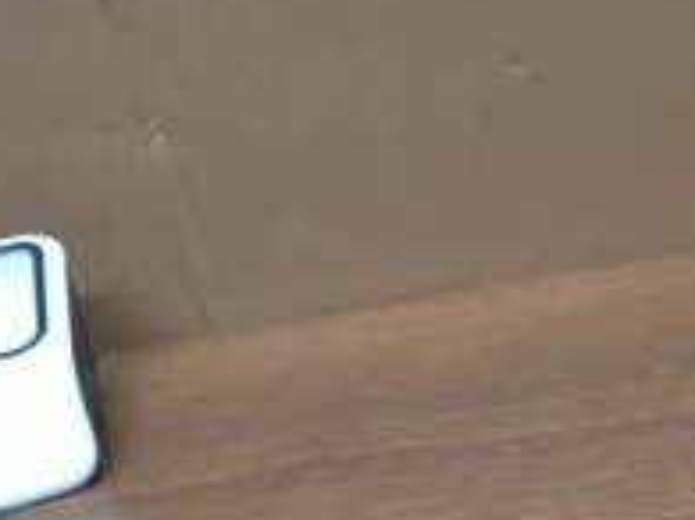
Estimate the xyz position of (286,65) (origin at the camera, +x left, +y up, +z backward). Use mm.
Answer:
(30, 101, -617)

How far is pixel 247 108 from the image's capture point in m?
0.627

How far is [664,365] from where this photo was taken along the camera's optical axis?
51.9cm

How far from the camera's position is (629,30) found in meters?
0.591

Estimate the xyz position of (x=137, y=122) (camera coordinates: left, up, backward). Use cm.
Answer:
(11.1, 7.3, -63.6)

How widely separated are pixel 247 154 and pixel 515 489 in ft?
0.863

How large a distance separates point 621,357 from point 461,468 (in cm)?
10.7

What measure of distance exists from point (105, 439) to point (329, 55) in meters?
0.228

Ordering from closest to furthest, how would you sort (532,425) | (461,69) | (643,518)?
(643,518)
(532,425)
(461,69)

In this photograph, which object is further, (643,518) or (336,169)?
(336,169)

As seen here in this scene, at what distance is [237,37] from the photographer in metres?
0.614

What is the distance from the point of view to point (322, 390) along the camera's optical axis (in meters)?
0.576

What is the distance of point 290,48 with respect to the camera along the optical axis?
613 mm

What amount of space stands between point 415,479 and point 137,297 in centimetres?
25.4

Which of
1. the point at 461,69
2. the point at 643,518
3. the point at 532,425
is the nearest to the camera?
the point at 643,518

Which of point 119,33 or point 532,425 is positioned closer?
point 532,425

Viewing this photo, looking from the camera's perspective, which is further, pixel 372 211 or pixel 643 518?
pixel 372 211

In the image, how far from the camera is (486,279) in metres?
0.649

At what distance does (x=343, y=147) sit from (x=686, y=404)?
9.40 inches

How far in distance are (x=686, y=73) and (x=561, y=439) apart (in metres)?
0.224

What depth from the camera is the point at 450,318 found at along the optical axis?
0.617m

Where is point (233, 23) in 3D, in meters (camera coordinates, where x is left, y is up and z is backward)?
(0.057, 0.122, -0.611)

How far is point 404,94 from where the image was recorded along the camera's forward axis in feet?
2.018
